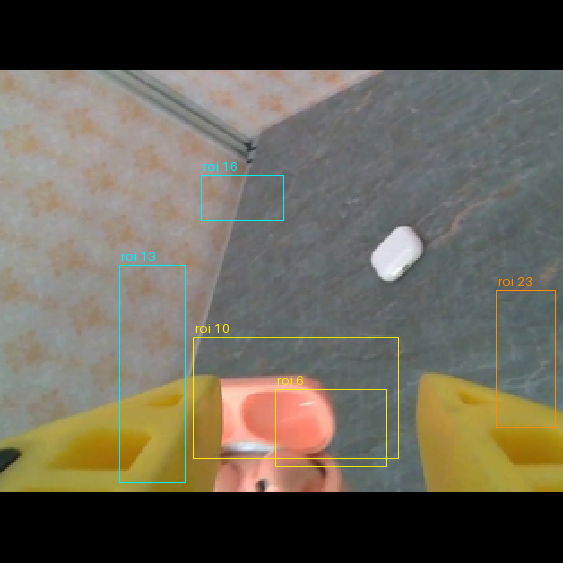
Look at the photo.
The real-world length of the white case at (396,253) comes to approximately 61 mm.
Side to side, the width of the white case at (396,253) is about 41 mm.
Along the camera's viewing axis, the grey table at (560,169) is 436 mm out.
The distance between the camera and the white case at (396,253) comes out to 512 mm.
